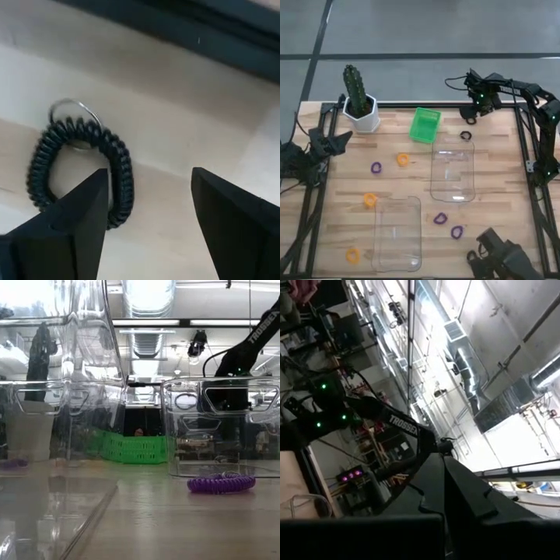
> What distance is the black keychain at [81, 169] from the camera at?
about 5 in
> Is the gripper lined up with the black keychain at [81, 169] to within 1.9 in? (Y/N)
Y
